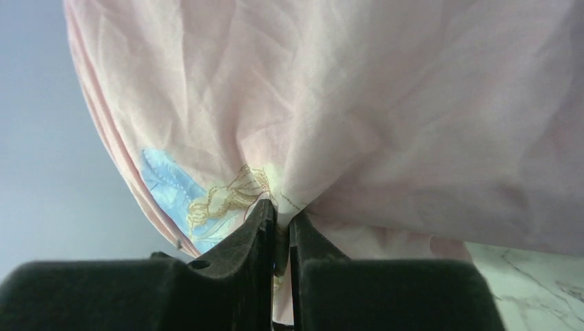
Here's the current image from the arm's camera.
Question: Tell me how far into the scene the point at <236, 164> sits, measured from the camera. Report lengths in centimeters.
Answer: 18.3

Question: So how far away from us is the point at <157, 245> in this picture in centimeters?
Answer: 86.2

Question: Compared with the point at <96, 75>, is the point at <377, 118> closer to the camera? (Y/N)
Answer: Y

